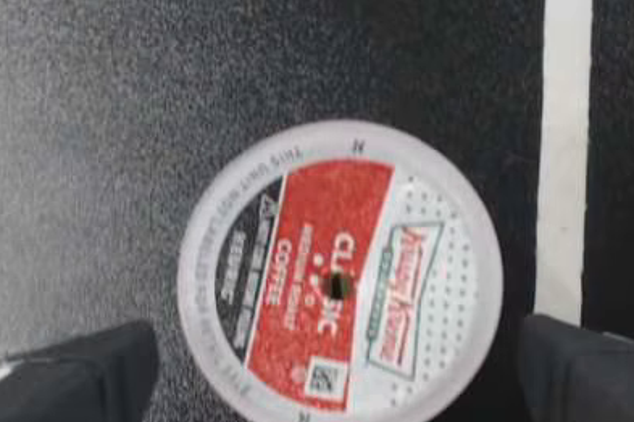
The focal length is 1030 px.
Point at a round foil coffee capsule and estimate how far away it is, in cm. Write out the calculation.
Location: (341, 274)
Opposite edges: (178, 284), (502, 284)
Apparent span = 502 - 178 = 324 px
Physical span ≈ 5.2 cm
Distance from the camera = focal length * physical span / apparent span = 1030 * 5.2 / 324 = 16.5 cm
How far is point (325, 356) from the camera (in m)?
0.16
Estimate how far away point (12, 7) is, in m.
0.20
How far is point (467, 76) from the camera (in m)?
0.20
